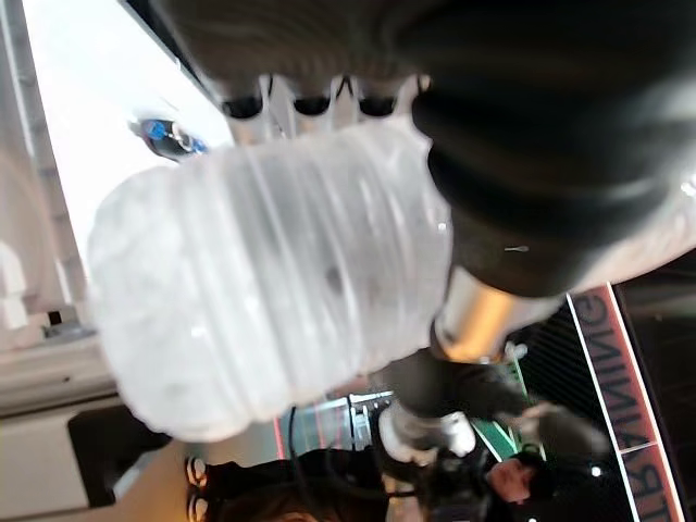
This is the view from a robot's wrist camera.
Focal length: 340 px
Prompt: What's the depth to the spot at pixel (52, 393)?
(A) 16.8 centimeters
(B) 8.5 centimeters
Response: (A) 16.8 centimeters

Prompt: Given 32 centimeters, is the spot at pixel (97, 91) nearer the camera than that?
(A) Yes
(B) No
Response: (B) No

Prompt: Along the viewing direction, how far away is the spot at pixel (193, 51)?
(A) 12.8 centimeters
(B) 7.1 centimeters
Response: (B) 7.1 centimeters

